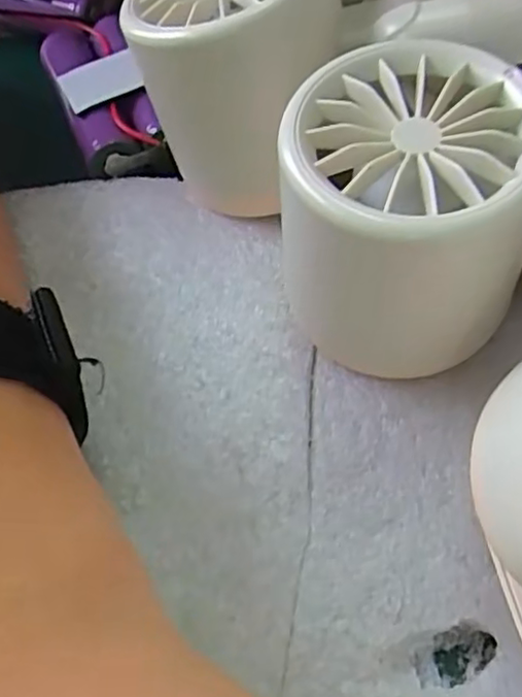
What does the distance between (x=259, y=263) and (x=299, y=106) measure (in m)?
0.055

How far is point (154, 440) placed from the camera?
0.166 m

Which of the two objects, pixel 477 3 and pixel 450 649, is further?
pixel 477 3

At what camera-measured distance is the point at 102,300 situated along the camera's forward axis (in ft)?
0.620

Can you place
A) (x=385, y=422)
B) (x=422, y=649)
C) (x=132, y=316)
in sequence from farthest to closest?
(x=132, y=316), (x=385, y=422), (x=422, y=649)

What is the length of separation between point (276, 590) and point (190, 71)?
124 mm

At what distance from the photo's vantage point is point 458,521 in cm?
14.8

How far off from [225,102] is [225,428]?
0.282 feet

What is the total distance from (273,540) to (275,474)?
0.015m

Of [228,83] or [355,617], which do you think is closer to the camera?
[355,617]

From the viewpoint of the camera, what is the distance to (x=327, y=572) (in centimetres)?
14.5

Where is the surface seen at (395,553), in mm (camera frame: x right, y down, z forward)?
(29, 45, 146)

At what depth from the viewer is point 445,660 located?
0.466 feet

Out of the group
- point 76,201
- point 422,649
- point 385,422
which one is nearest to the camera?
point 422,649

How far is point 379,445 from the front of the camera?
158mm

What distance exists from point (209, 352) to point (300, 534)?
5.3cm

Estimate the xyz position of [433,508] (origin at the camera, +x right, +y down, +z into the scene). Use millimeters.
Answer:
(39, 36, 150)

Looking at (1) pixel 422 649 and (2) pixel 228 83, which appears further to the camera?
(2) pixel 228 83

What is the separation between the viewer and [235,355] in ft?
0.574

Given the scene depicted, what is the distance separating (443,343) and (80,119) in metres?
0.137

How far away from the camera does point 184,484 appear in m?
0.159

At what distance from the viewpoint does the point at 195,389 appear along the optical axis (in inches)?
6.74

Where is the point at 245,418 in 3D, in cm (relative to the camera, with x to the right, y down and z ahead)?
(-0.4, 1.7, 16.5)
